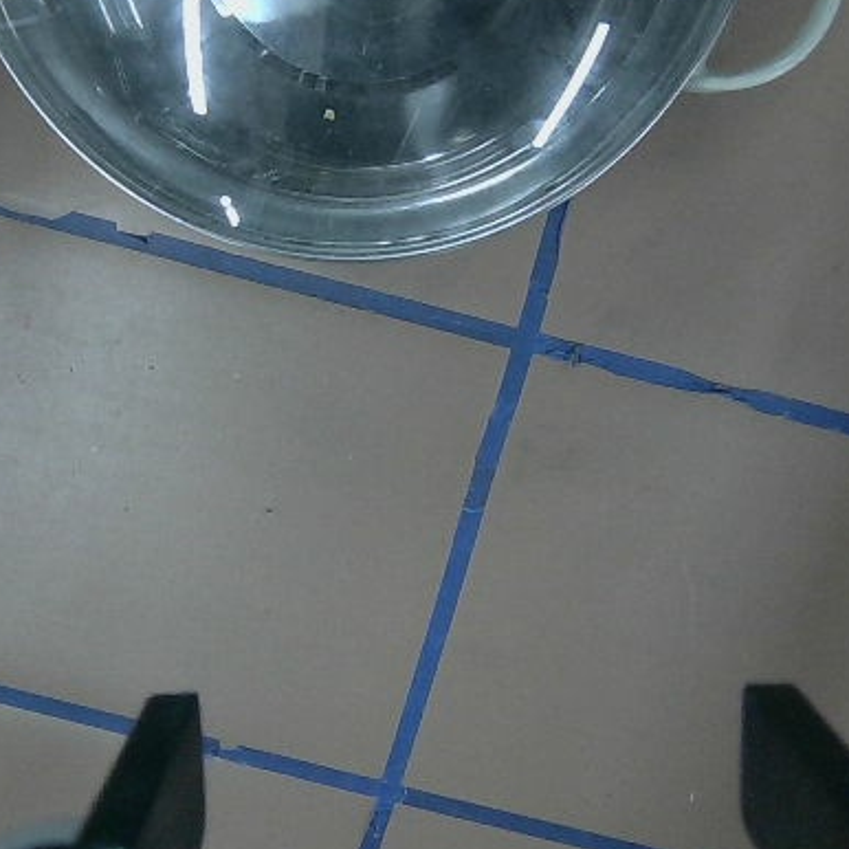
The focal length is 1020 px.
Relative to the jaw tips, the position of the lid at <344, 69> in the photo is higher.
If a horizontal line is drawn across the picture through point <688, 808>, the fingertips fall above it.
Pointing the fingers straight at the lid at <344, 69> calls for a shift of 0.031 meters left and 0.142 meters up.
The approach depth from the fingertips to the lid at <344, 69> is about 0.257 meters.
